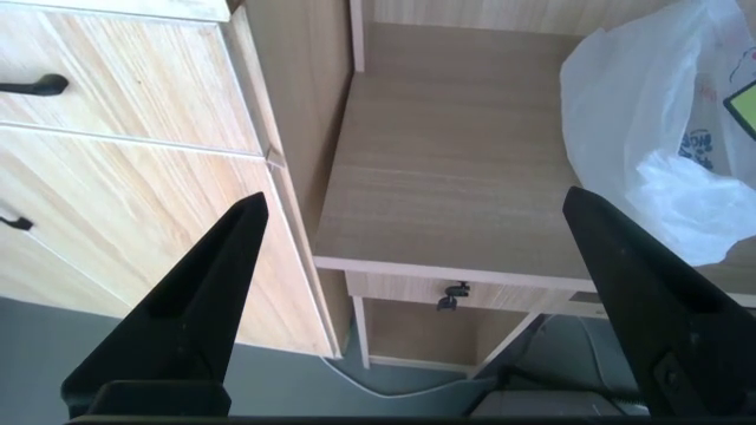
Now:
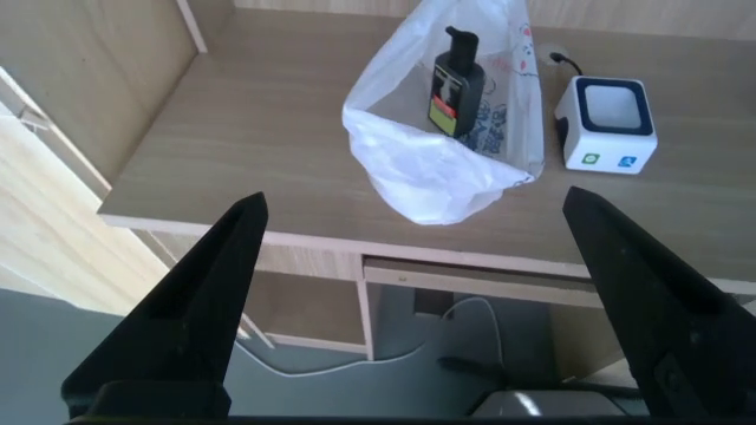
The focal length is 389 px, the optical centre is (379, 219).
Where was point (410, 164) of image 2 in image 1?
[706, 208]
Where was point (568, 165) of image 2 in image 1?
out of view
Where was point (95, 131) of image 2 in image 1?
[300, 164]
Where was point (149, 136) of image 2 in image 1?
[337, 165]
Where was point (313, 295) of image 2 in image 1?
[412, 314]
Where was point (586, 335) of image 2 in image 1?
hidden
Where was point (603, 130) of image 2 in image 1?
out of view
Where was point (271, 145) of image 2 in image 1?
[472, 176]
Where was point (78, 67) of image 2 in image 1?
[300, 97]
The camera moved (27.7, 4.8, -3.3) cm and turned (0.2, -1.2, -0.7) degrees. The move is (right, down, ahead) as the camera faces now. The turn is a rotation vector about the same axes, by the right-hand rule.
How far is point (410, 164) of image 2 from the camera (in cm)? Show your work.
In image 1: (706, 208)
Lens distortion: small
Corrected for the turn = (706, 208) rotated by (-0.2, 1.2, 0.7) degrees = (720, 213)
Parallax in x = 720 - 410 = 310 px
Pixels from centre = 720 - 379 = 341 px
Depth = (focal length * move right - pixels from centre * move ahead) / parallax = (389 * 27.7 - 341 * (-3.3)) / 310 = (10775.3 - (-1125.3)) / 310 = 11900.6 / 310 = 38.4 cm
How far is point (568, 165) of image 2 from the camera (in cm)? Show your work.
In image 1: out of view, so can't triangulate
Depth by eye ≈ 50.0 cm
